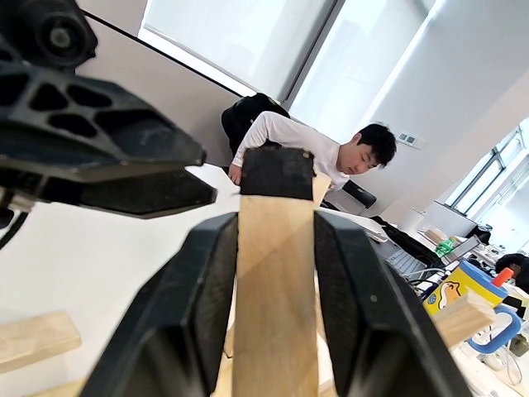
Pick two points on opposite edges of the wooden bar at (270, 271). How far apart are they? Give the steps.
Actual span ≈ 2.7 cm
Edge pixels: (237, 270), (313, 274)
Apparent span = √((313 - 237)² + (274 - 270)²) = 76 px
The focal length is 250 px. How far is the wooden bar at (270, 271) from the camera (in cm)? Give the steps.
Depth = focal length × actual span / apparent span = 250 × 2.7 / 76 = 8.9 cm
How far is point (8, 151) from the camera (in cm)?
6.1
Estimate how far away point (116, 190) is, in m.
0.096
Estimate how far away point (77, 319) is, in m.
0.260
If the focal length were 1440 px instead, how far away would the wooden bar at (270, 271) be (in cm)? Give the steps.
Depth = focal length × actual span / apparent span = 1440 × 2.7 / 76 = 51.2 cm
